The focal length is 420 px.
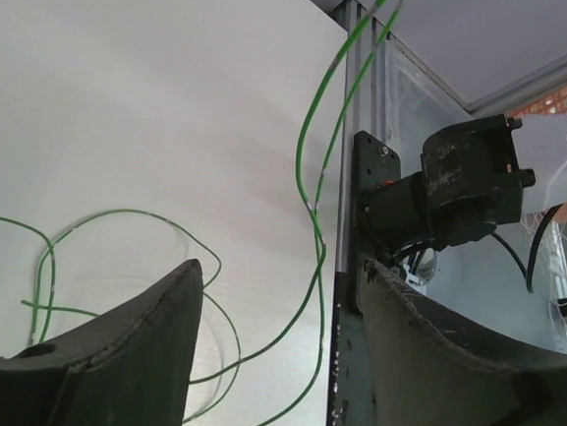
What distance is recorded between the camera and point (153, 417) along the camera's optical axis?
91mm

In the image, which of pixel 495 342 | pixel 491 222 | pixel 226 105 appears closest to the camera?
pixel 495 342

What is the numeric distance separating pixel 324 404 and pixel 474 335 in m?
0.276

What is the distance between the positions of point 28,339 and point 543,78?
0.709 metres

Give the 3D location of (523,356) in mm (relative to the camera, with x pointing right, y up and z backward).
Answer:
(37, -22, -65)

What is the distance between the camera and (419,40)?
0.604m

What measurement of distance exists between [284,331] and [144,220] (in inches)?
5.26

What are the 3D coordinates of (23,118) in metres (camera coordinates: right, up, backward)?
(-0.155, 0.056, -0.250)

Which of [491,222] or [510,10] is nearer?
[491,222]

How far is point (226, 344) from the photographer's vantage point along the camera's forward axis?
0.289 m

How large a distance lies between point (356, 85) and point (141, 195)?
0.307m

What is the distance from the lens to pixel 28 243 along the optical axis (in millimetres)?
231

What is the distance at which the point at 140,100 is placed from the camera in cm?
30.6

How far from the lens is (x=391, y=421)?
102 millimetres

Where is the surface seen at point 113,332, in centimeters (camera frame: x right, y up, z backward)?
(-3.4, -2.4, -8.3)

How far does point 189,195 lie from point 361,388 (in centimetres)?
21.4

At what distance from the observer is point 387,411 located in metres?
0.106

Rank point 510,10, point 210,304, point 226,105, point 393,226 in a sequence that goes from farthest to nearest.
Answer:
1. point 510,10
2. point 393,226
3. point 226,105
4. point 210,304

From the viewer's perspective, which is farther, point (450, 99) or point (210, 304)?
point (450, 99)

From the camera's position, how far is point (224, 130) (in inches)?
13.69

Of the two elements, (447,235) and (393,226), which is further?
(393,226)

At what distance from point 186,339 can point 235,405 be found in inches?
7.24

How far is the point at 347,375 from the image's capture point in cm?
34.8
